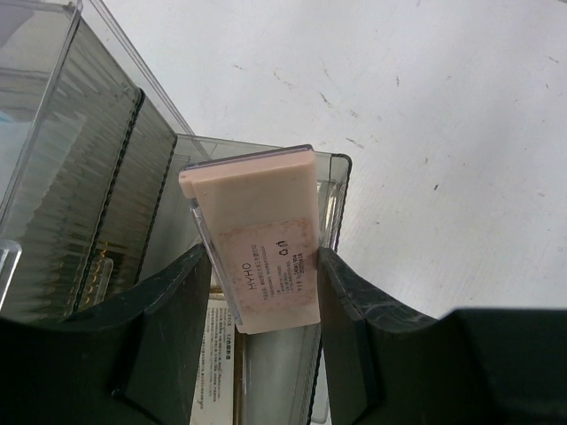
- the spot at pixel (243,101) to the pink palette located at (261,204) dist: 188mm
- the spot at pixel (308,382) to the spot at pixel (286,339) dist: 31mm
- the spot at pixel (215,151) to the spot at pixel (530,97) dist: 247mm
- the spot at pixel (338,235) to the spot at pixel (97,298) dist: 160mm
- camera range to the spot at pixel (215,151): 277mm
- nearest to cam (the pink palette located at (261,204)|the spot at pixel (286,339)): the pink palette located at (261,204)
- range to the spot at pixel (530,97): 264mm
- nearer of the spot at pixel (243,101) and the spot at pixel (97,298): the spot at pixel (97,298)
